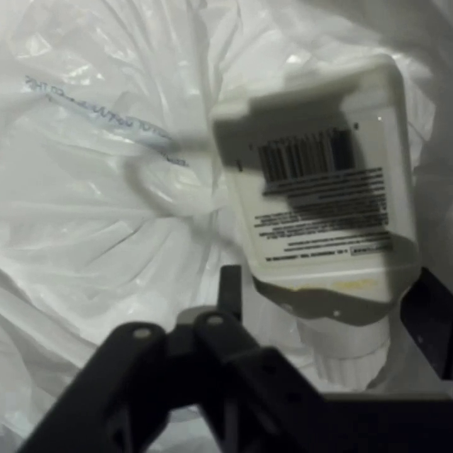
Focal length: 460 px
Measured across, the barcode label comes to 0.4 inches.
The physical length of the barcode label comes to roughly 1.0 inches.
In the real scene, the barcode label at (300,156) and the white bottle at (311,133) are separated by 0.3 inches, point to point.
